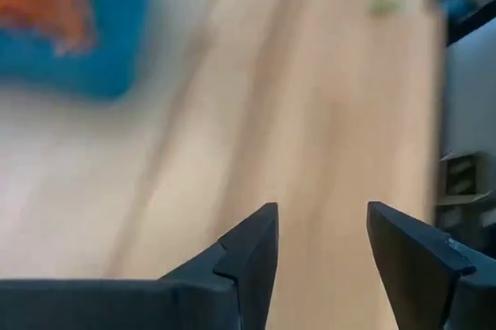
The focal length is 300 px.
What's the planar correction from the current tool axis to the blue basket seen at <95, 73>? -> 110mm left and 49mm up
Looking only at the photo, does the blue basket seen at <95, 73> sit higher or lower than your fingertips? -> higher
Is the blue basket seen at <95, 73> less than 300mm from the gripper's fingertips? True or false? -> true
